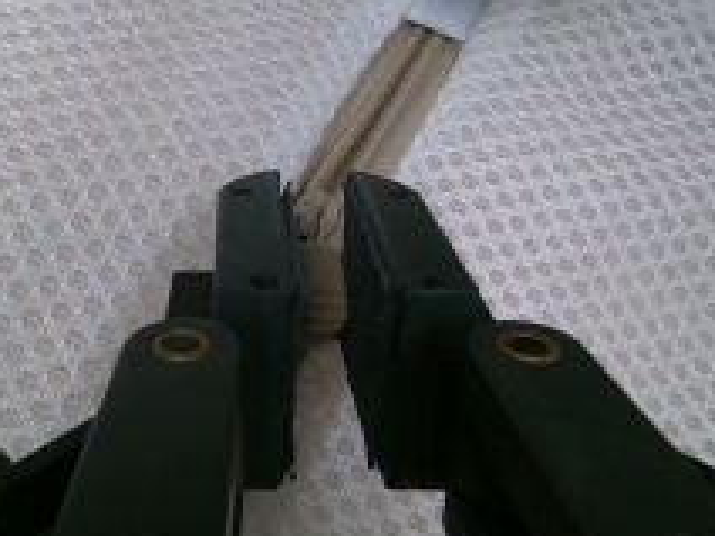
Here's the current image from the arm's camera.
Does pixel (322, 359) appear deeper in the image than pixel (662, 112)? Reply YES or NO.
NO
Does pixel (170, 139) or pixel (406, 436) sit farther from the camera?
Pixel (170, 139)
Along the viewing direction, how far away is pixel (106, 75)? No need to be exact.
~12 cm
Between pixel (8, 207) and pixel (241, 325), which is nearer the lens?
Pixel (241, 325)
